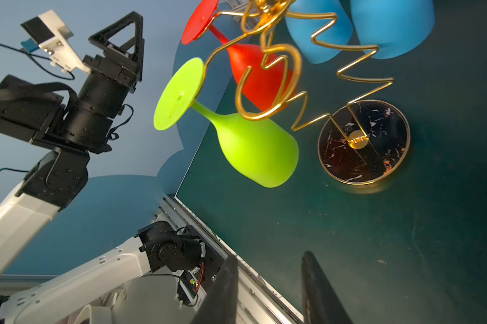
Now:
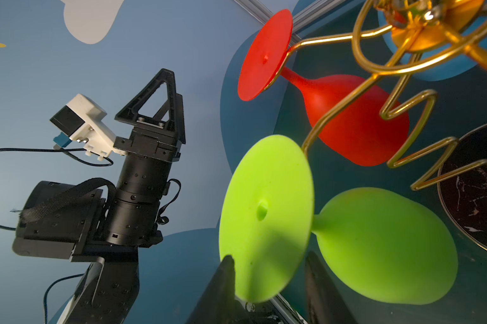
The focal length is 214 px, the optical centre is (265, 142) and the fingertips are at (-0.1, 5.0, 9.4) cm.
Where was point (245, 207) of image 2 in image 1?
[171, 98]
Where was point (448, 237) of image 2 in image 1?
[294, 147]
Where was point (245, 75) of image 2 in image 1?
[188, 27]
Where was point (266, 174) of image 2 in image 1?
[185, 78]
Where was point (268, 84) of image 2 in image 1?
[199, 35]
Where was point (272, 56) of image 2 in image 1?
[205, 18]
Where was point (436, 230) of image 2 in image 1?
[286, 141]
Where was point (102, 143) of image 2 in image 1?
[68, 58]
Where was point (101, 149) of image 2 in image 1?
[66, 63]
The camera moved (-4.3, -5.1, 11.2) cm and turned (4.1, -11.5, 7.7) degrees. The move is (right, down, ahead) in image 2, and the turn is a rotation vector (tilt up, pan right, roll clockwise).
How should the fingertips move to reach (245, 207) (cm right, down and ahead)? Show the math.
Match in image 1: (171, 98)
Lens distortion: small, but non-square pixels can throw off triangulation
Depth ~ 12.7 cm
Right of the camera ~ -1.2 cm
Down from the camera ~ 3.6 cm
From the fingertips = (right, down, depth) - fingertips = (-1.2, 3.6, 12.7) - (-0.1, 5.0, 9.4) = (-1.1, -1.4, 3.3) cm
Between the fingers? no
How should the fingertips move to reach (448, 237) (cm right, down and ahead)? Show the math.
Match in image 1: (294, 147)
Lens distortion: small
With the camera's turn undone = (294, 147) rotated by (-4.1, 11.5, -7.7) degrees = (341, 156)
Disparity in x = 341 - 448 = -107 px
Pixels from centre = 341 - 265 = 76 px
Depth = (focal length * move right - pixels from centre * move ahead) / disparity = (214 * (-4.3) - 76 * 11.2) / (-107) = (-920.2 - 851.2) / (-107) = -1771.4 / (-107) = 16.6 cm
Right of the camera ~ 14.2 cm
Down from the camera ~ 6.9 cm
From the fingertips = (right, down, depth) - fingertips = (14.2, 6.9, 16.6) - (-0.1, 5.0, 9.4) = (14.3, 1.9, 7.2) cm
Between the fingers? no
